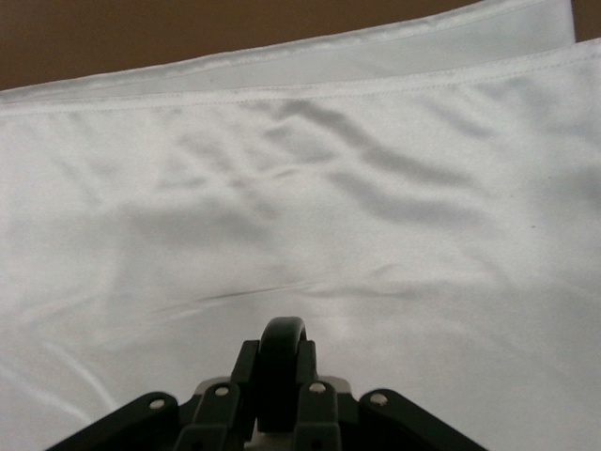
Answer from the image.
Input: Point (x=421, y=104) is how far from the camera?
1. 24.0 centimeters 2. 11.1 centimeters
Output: 1
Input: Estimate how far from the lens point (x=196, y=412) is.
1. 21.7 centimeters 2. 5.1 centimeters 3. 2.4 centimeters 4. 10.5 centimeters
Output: 4
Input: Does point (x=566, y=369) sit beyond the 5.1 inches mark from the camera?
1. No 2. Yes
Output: 2
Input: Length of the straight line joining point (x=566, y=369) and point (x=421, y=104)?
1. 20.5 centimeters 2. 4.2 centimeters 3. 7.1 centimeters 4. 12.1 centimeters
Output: 1
